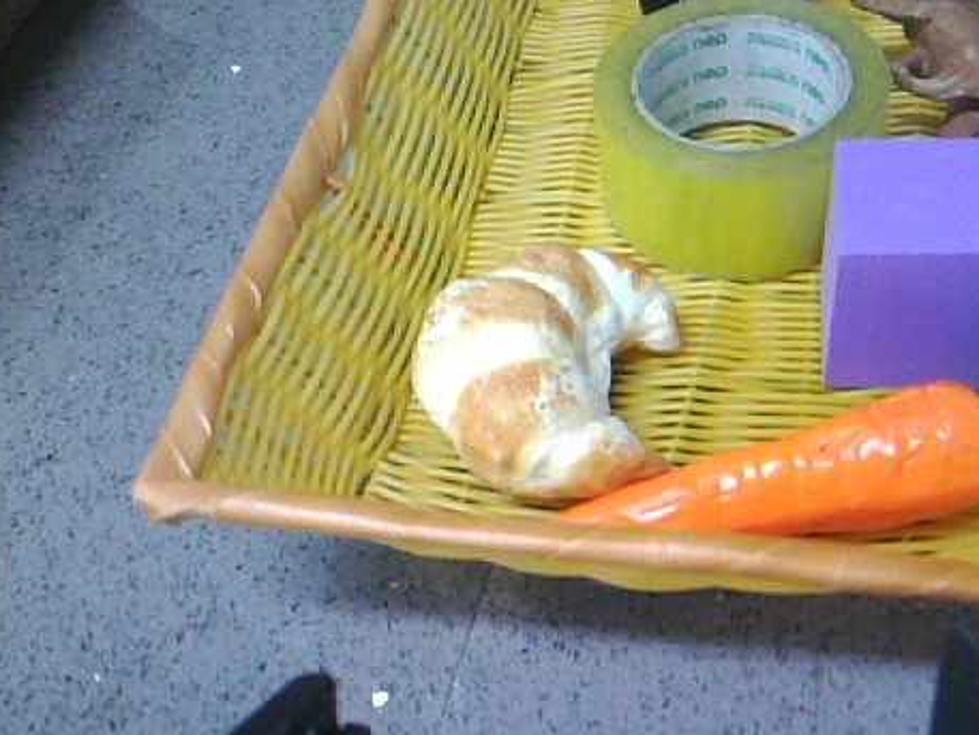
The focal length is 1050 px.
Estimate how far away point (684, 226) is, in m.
0.387
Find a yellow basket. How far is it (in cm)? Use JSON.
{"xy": [444, 155], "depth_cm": 42.4}
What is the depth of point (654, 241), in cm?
40.2
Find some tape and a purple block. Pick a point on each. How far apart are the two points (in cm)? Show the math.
Tape: at (705, 208), depth ≈ 37.6 cm
Purple block: at (935, 247), depth ≈ 31.9 cm
Difference in the image plane ≈ 6.9 cm
Depth difference = 37.6 - 31.9 = 5.7 cm
Total distance = √(difference in the image plane² + depth difference²) = √(6.9² + 5.7²) = 8.9 cm
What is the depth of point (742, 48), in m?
0.425
